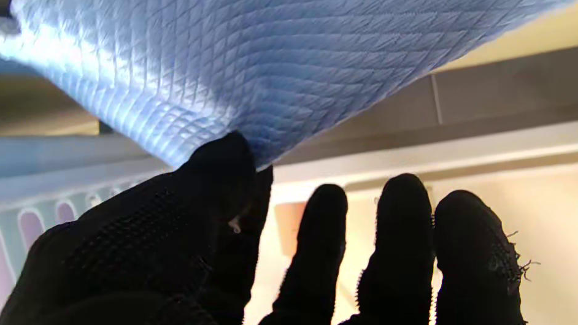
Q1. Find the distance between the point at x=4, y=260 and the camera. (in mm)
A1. I'd estimate 141 millimeters.

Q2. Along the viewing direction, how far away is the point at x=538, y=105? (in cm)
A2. Approximately 42.2 centimeters.

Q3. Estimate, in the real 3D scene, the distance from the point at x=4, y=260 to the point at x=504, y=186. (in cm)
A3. About 49.4 centimeters.

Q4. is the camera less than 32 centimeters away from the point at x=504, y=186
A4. No

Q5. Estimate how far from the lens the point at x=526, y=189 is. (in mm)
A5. Maybe 428 millimeters.

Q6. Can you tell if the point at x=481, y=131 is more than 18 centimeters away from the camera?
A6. Yes

